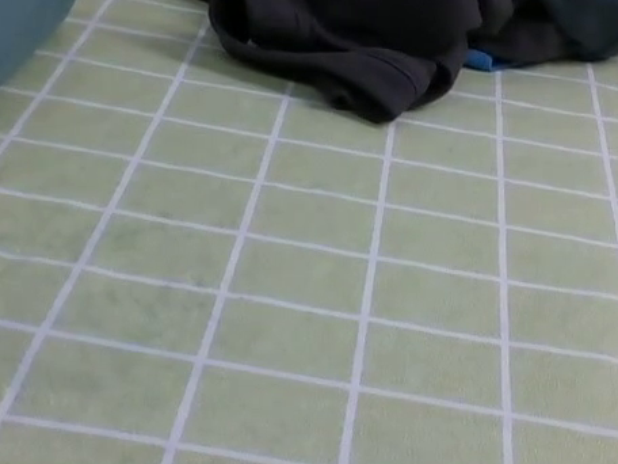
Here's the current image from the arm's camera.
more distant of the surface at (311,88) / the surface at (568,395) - the surface at (311,88)
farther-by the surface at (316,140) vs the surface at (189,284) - 0.101 m
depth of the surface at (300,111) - 0.538 m
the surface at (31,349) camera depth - 0.377 m
